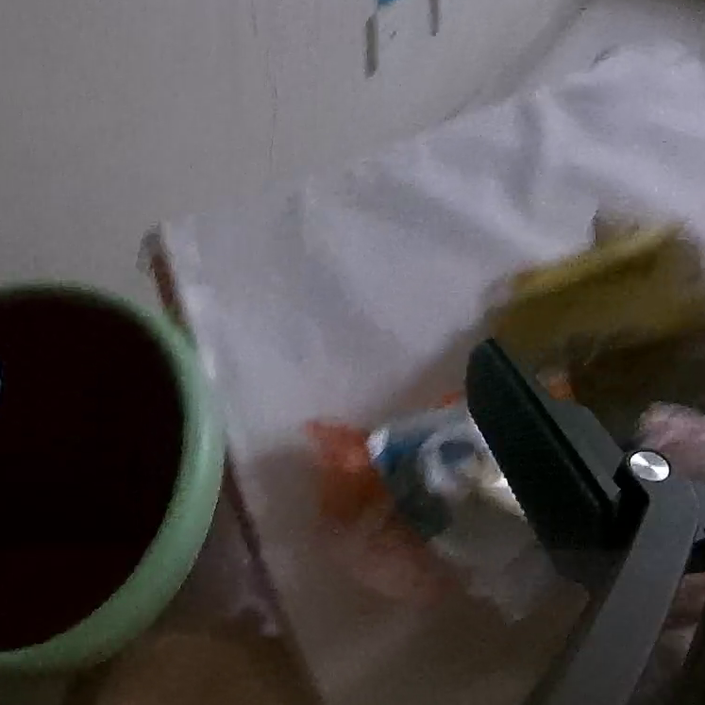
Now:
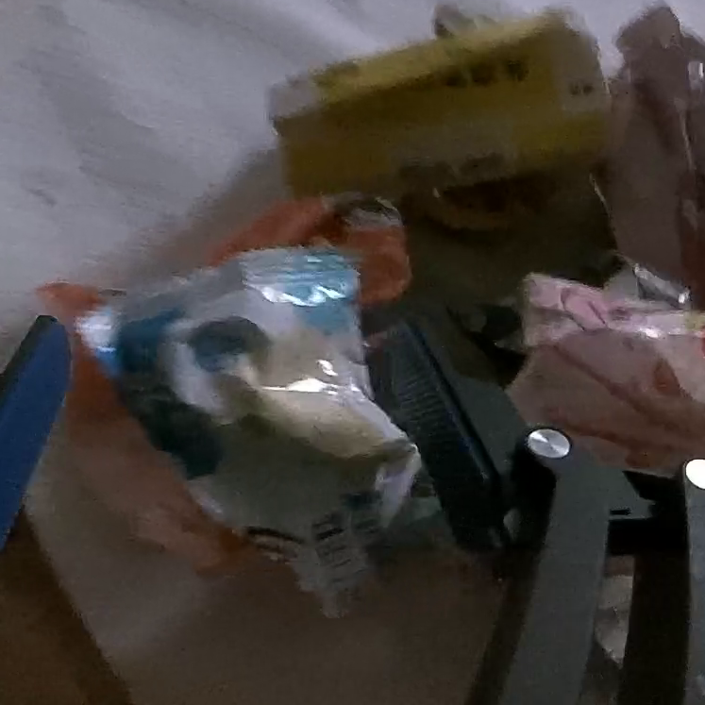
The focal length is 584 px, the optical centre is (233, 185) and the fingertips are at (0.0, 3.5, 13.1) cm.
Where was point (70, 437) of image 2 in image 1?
[322, 530]
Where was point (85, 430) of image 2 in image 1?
[334, 525]
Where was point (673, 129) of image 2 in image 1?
out of view
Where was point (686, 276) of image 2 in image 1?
out of view
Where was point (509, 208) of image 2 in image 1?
[640, 368]
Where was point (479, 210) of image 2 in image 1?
[619, 373]
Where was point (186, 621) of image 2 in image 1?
[391, 662]
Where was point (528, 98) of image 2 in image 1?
[653, 294]
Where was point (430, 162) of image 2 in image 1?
[588, 334]
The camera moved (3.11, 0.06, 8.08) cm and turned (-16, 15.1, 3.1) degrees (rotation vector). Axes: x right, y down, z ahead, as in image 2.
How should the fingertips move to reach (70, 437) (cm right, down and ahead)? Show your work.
In image 1: (322, 530)
Lens distortion: too large to triangulate
Estimated depth ≈ 16.3 cm
Right of the camera ≈ -5.0 cm
Down from the camera ≈ 7.8 cm
Offset = (right, down, depth) - fingertips = (-5.0, 7.8, 16.3) - (0.0, 3.5, 13.1) = (-5.0, 4.3, 3.2) cm
Between the fingers? no
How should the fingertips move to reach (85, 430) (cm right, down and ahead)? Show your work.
In image 1: (334, 525)
Lens distortion: too large to triangulate
Estimated depth ≈ 16.0 cm
Right of the camera ≈ -4.5 cm
Down from the camera ≈ 7.4 cm
Offset = (right, down, depth) - fingertips = (-4.5, 7.4, 16.0) - (0.0, 3.5, 13.1) = (-4.5, 3.9, 2.9) cm
Between the fingers? no
